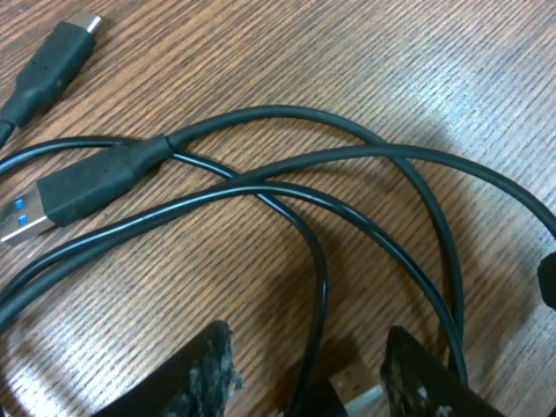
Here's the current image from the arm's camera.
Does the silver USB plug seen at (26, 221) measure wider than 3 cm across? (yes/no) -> No.
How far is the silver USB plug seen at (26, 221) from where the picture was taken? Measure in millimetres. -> Close to 102 mm.
